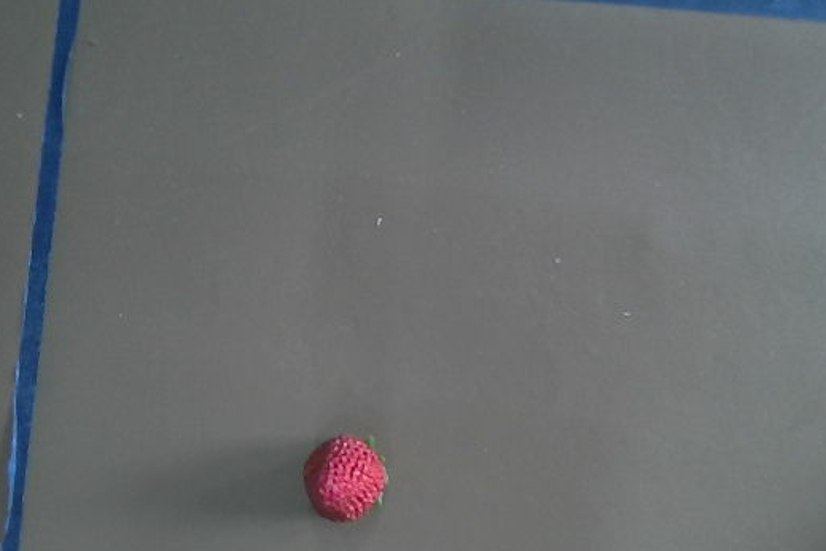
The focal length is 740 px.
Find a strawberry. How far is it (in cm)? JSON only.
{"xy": [344, 472], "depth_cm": 26.8}
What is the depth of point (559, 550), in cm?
28.5
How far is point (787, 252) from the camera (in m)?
0.27
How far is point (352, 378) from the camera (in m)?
0.29
